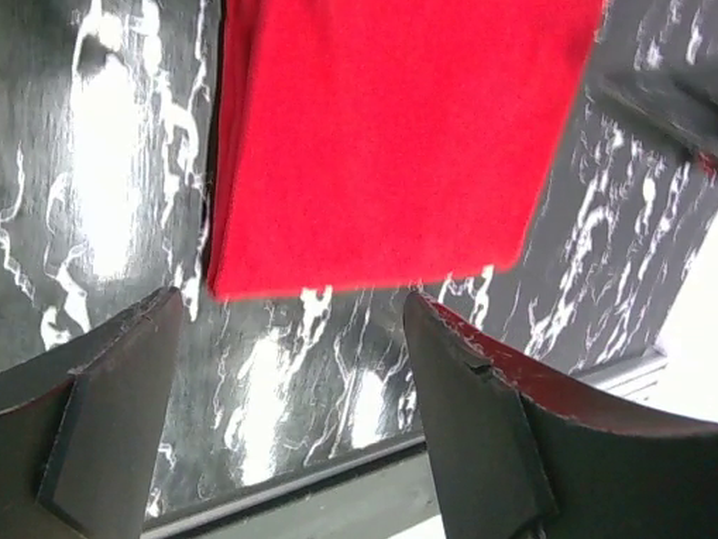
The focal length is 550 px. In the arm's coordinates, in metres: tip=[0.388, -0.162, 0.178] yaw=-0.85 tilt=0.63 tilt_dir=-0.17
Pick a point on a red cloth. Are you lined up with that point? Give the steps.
Red cloth: at (408, 33)
Where the gripper would land, going straight down: (133, 130)
Gap right in the image ≈ 0.145 m
Gap up in the image ≈ 0.043 m
Image right, in the arm's axes = (cos(yaw), sin(yaw)) = (cos(-0.85), sin(-0.85)) = (0.660, -0.751)
Image up, in the arm's axes = (-sin(yaw), cos(yaw)) = (0.751, 0.660)
Move = gap right * image right + gap up * image up = 0.145 * (0.660, -0.751) + 0.043 * (0.751, 0.660) = (0.128, -0.081) m
New position = tip + move = (0.388, -0.162) + (0.128, -0.081) = (0.516, -0.243) m
Distance to move = sqrt(0.128^2 + (-0.081)^2) = 0.151 m
Lined up (within 0.02 m)? 0.151 >= 0.02, so no
